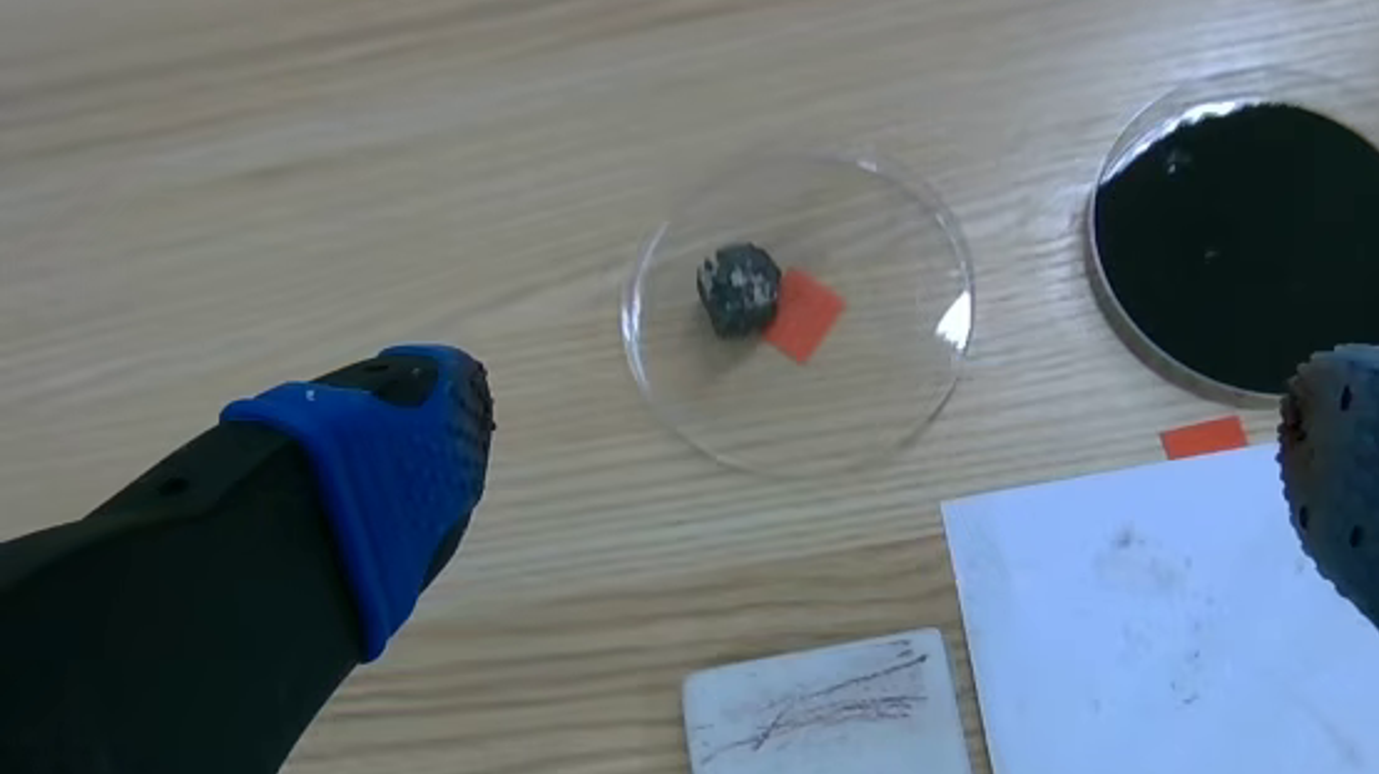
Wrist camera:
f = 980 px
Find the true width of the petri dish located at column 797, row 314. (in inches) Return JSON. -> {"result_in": 3.7}
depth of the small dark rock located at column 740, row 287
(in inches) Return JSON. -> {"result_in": 9.5}
